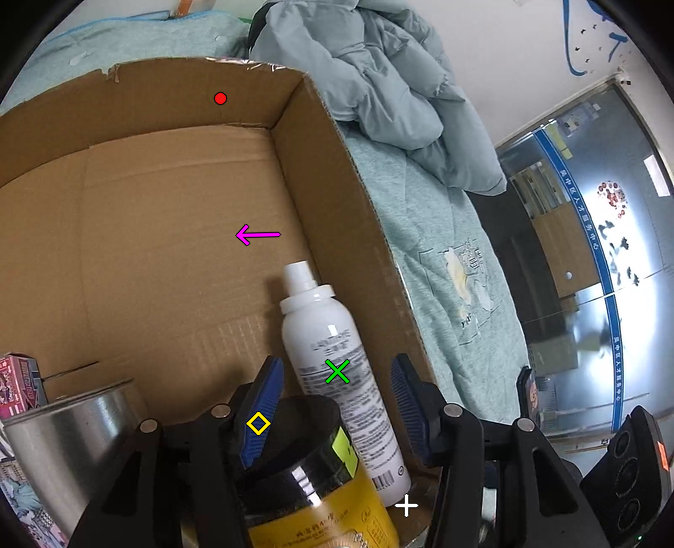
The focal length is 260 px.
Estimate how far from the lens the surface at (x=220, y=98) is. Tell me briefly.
It's roughly 15.0 centimetres from the lens.
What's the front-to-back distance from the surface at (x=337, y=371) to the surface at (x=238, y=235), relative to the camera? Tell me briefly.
Around 3.6 centimetres deeper.
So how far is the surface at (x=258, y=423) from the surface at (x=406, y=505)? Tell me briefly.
About 14.6 centimetres, straight-line.
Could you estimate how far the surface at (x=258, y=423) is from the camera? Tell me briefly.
Estimated at 7.6 centimetres.
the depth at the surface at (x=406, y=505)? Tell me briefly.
Looks like 13.6 centimetres.
